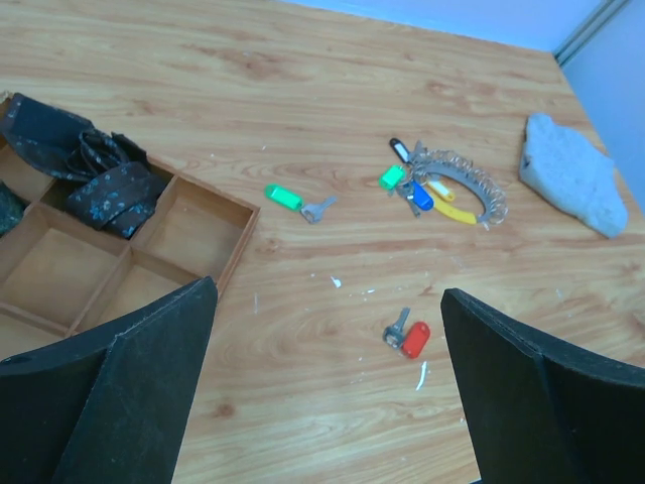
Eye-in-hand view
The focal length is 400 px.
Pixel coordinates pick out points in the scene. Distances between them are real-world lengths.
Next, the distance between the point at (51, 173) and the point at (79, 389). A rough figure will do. 31 cm
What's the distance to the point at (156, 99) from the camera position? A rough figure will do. 47 cm
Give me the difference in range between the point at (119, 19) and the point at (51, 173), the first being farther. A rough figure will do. 19 cm
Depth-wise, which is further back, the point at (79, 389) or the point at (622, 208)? The point at (622, 208)
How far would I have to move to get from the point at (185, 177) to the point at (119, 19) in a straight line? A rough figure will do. 29 cm
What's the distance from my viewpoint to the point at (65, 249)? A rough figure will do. 36 cm
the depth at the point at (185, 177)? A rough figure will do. 38 cm
